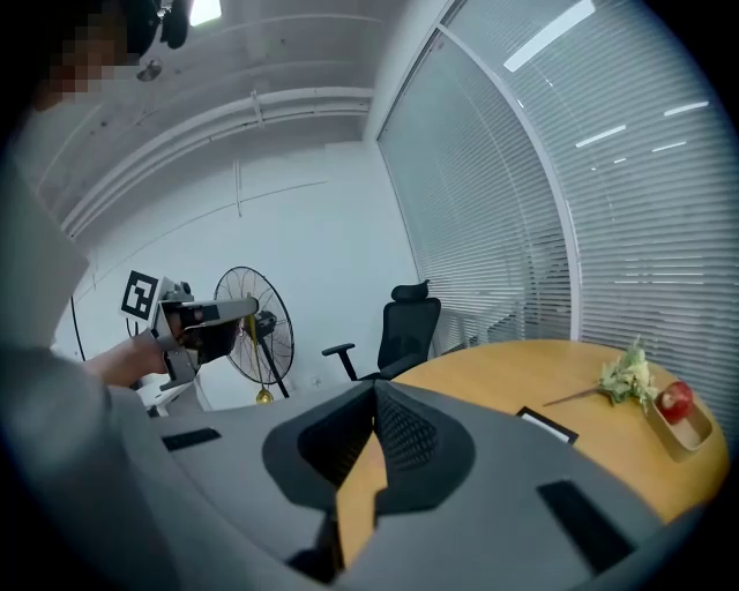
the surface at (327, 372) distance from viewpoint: 147 centimeters.
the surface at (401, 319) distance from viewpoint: 127 centimeters.
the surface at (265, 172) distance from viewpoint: 129 centimeters.
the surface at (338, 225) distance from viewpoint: 146 centimeters.
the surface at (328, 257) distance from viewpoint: 144 centimeters.
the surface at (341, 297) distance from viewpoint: 147 centimeters.
